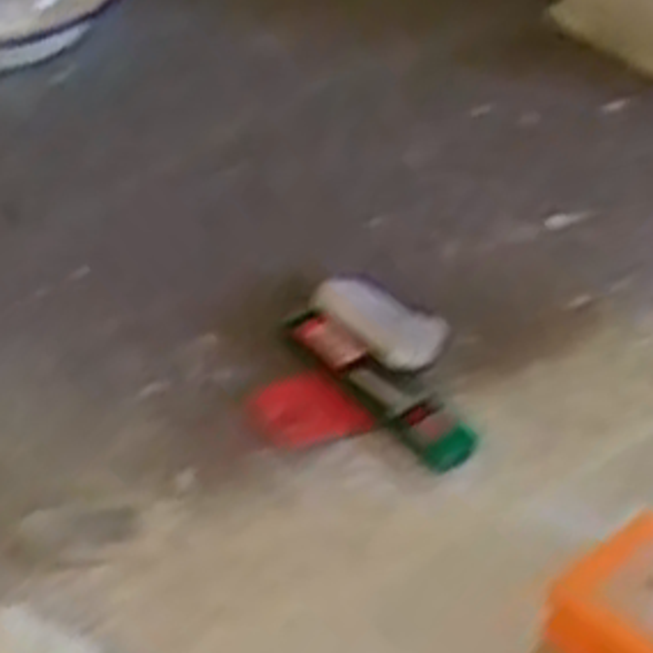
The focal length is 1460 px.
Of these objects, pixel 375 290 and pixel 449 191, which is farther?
pixel 449 191

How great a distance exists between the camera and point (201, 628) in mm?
560

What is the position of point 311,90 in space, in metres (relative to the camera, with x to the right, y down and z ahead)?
(-0.008, -0.139, 0.899)

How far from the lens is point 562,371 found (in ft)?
2.221

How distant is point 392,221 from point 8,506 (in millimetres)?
269

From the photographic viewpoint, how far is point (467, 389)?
668 millimetres

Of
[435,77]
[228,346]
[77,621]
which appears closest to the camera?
[77,621]

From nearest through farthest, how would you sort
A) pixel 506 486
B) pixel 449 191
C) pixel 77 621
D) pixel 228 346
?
pixel 77 621
pixel 506 486
pixel 228 346
pixel 449 191

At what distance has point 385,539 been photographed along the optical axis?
1.963 feet

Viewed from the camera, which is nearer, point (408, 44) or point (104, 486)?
point (104, 486)

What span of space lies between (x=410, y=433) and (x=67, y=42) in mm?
405

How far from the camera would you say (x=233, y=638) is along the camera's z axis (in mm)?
555

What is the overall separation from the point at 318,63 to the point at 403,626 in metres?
0.449

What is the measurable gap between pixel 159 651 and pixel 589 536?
17.4cm

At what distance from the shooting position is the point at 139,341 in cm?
71.2

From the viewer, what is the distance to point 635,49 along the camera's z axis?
2.958 ft

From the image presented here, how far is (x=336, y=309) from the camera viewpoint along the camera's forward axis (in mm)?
700

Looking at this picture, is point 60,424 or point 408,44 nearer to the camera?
point 60,424

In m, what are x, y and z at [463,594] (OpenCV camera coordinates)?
(0.054, 0.106, 0.570)

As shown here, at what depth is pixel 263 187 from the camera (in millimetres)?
788

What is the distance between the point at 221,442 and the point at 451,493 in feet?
0.354

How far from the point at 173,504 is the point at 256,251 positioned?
182mm

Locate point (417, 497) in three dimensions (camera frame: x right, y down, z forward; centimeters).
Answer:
(3.9, 7.3, 62.2)
